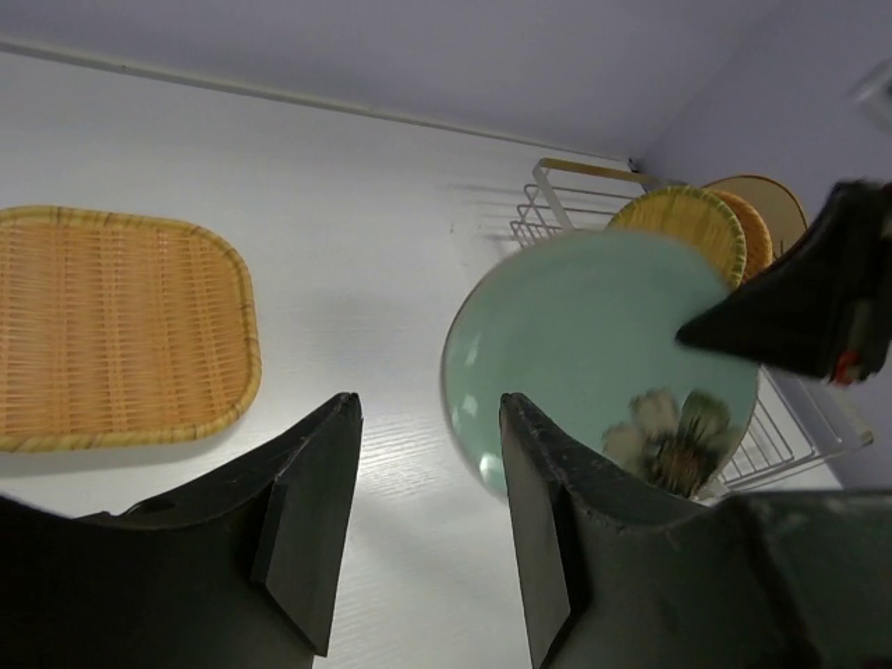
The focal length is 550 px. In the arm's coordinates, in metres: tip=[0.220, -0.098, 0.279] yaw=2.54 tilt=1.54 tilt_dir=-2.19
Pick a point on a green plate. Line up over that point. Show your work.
Green plate: at (586, 349)
Spot straight below the gripper: (260, 599)
Error right in the picture ~ 0.149 m
Error up in the picture ~ 0.130 m
Picture right, in the arm's axes = (cos(yaw), sin(yaw)) = (cos(2.54), sin(2.54)) = (-0.824, 0.566)
Picture up, in the arm's axes = (-sin(yaw), cos(yaw)) = (-0.566, -0.824)
Move = error right * picture right + error up * picture up = 0.149 * (-0.824, 0.566) + 0.130 * (-0.566, -0.824) = (-0.196, -0.023) m
New position = tip + move = (0.220, -0.098) + (-0.196, -0.023) = (0.024, -0.121) m
Length of the move = sqrt((-0.196)**2 + (-0.023)**2) = 0.197 m
Lined up before the move (within 0.02 m)? 0.197 >= 0.02, so no
